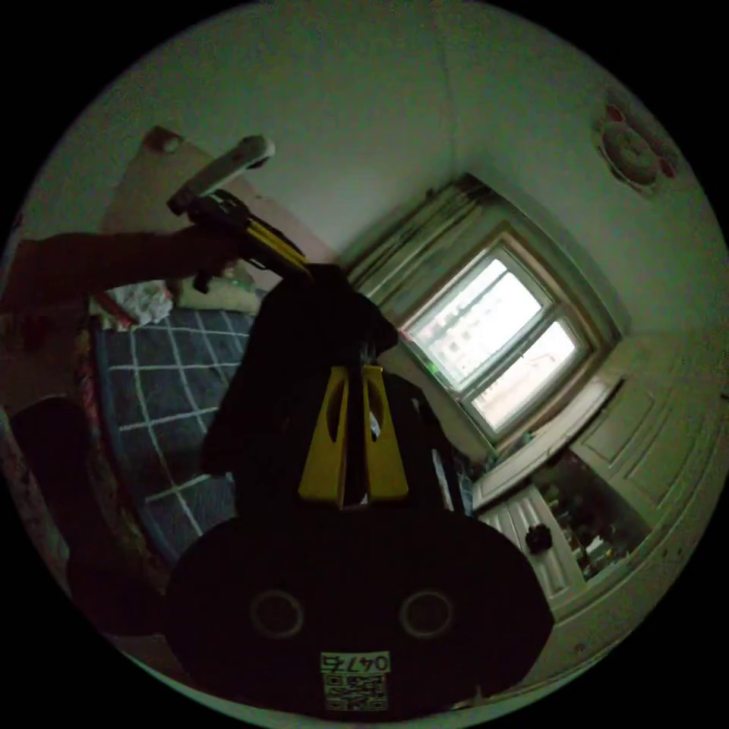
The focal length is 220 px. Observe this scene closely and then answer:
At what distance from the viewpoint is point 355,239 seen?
177.3 cm

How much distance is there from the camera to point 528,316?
6.485 ft

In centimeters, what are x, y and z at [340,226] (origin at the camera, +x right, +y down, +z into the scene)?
(-21.7, -116.4, 152.6)

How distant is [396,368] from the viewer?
6.760 feet

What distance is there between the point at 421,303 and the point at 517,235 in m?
1.326

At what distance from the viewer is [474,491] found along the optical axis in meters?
1.554

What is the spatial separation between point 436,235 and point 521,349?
1.446 metres

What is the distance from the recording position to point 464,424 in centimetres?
194.2

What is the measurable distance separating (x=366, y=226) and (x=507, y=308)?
173.2 centimetres

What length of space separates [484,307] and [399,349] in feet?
3.655

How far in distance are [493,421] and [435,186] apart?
102.78 inches

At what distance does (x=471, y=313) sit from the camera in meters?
2.162

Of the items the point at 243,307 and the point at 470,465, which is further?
the point at 470,465

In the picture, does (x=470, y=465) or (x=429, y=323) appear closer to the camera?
(x=470, y=465)

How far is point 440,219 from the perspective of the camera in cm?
179.8

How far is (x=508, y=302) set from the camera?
6.681 feet

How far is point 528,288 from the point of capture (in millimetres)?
1885

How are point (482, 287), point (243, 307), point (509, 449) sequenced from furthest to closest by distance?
1. point (482, 287)
2. point (509, 449)
3. point (243, 307)

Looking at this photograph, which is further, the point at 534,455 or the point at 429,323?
the point at 429,323

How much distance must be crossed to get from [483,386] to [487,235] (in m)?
1.584

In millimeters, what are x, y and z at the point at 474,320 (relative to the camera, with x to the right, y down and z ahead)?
(1183, -532, 2162)

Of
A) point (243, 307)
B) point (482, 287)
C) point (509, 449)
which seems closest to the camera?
point (243, 307)

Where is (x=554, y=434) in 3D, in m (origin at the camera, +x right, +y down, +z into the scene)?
(1.564, 0.546, 1.327)
